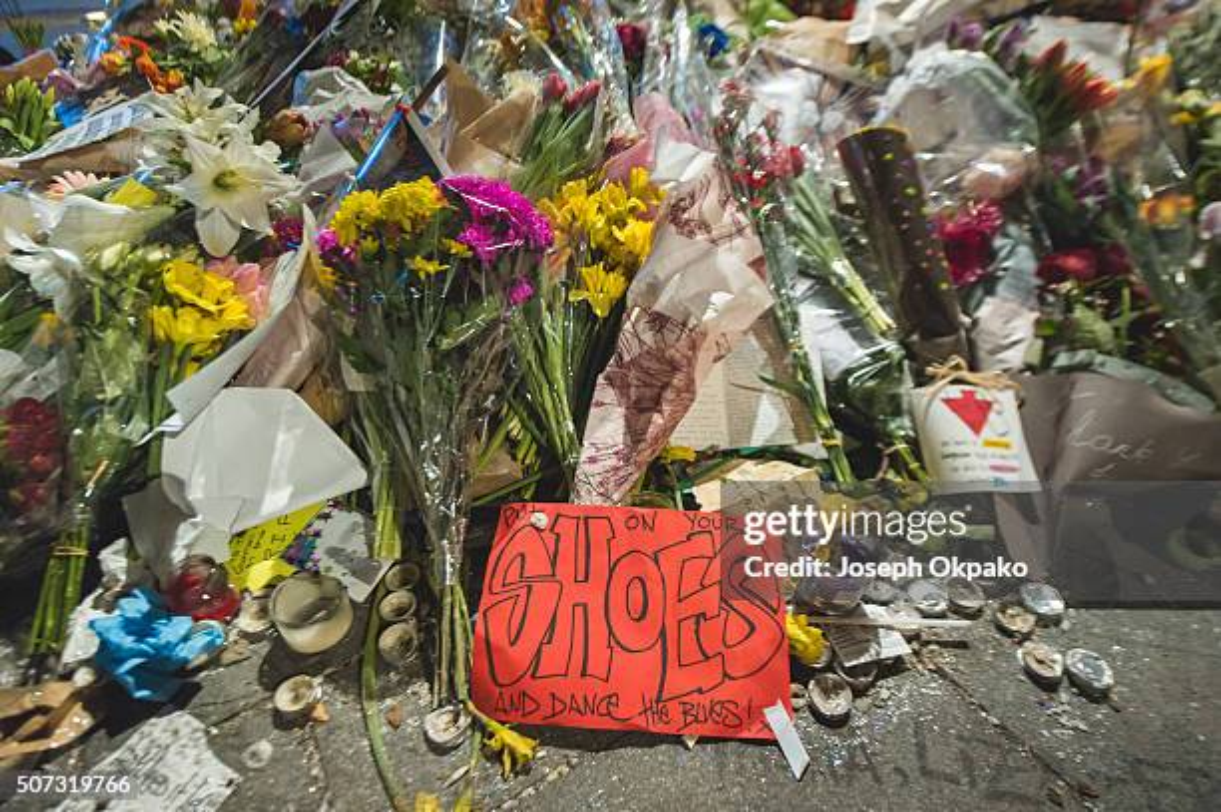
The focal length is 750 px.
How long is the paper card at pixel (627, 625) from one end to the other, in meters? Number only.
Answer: 0.276
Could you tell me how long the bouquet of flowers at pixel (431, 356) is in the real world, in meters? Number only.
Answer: 0.473
